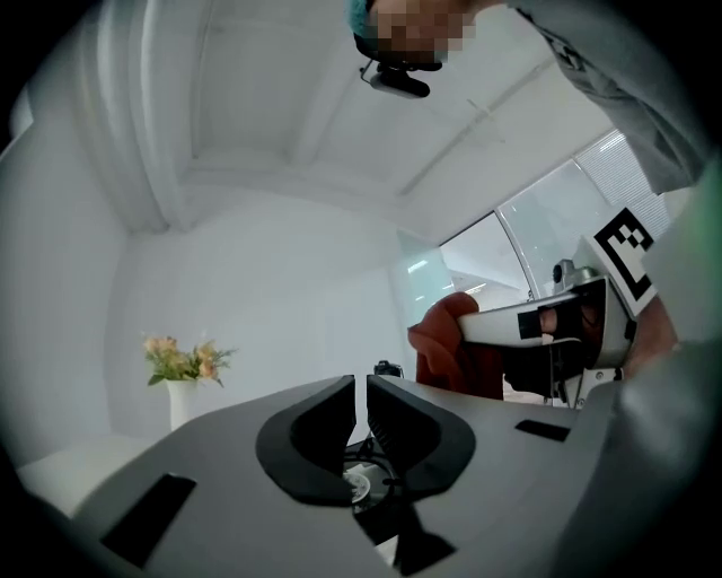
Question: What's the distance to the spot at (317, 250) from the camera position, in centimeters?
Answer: Close to 132.3 cm.

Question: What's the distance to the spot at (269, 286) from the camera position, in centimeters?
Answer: Close to 105.2 cm.

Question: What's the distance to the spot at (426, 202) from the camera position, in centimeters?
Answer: Close to 217.6 cm.

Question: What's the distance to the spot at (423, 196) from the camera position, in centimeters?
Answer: Close to 221.4 cm.

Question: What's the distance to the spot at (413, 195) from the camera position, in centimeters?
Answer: Close to 235.5 cm.

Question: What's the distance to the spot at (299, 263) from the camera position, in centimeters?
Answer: Close to 121.1 cm.

